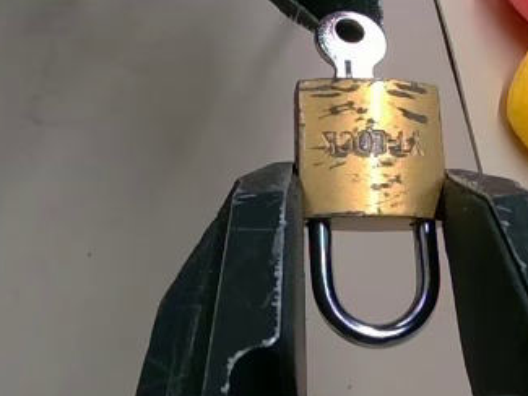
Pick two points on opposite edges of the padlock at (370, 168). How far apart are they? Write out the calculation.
True size ~ 6.2 cm
Edges: (370, 18), (370, 344)
Apparent size = 344 - 18 = 326 px
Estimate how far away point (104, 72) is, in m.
0.206
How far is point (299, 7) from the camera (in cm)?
13.8
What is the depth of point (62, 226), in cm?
17.9
